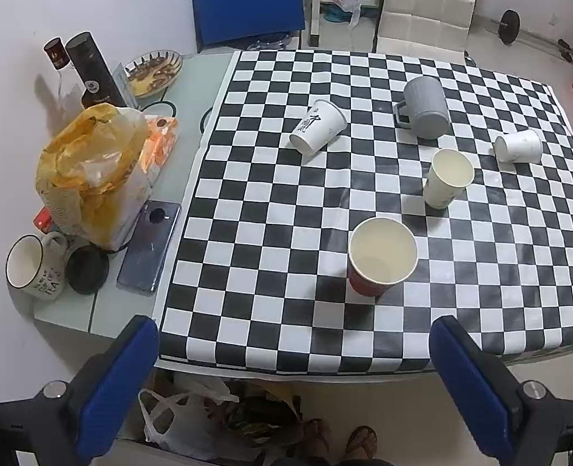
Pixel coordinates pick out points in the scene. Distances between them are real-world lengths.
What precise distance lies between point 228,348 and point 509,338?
421 mm

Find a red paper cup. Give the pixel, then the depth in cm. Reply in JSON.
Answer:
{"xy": [381, 258], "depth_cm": 40.0}

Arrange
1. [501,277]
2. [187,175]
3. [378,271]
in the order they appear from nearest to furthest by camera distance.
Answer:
[378,271] → [501,277] → [187,175]

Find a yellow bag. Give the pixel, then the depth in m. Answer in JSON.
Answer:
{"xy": [91, 169], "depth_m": 0.340}

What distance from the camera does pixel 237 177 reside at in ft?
1.87

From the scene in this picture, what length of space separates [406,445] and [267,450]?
459mm

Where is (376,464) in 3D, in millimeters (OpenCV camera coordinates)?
(202, 530, 625)

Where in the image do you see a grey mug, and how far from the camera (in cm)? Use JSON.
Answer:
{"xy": [423, 105], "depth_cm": 54.5}

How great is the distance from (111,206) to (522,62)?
2.72 metres

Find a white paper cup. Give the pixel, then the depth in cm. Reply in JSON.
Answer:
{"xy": [446, 178], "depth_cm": 46.3}

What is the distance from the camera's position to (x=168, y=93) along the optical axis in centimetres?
69.3

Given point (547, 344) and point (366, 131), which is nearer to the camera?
point (547, 344)

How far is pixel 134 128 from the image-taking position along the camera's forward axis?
362mm

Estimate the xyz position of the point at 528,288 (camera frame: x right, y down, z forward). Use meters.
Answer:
(0.397, 0.096, 0.452)

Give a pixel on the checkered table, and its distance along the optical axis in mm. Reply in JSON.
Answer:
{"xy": [267, 265], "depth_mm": 498}

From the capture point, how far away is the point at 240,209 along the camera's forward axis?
1.783 ft

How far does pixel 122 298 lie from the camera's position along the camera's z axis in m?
0.49

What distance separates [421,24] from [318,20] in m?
1.05

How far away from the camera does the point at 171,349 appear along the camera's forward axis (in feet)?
1.47

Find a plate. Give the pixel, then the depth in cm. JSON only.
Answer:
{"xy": [153, 68], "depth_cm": 71.7}

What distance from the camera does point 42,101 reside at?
0.47 m

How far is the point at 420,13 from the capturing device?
3.555 feet

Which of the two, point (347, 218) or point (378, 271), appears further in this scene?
point (347, 218)
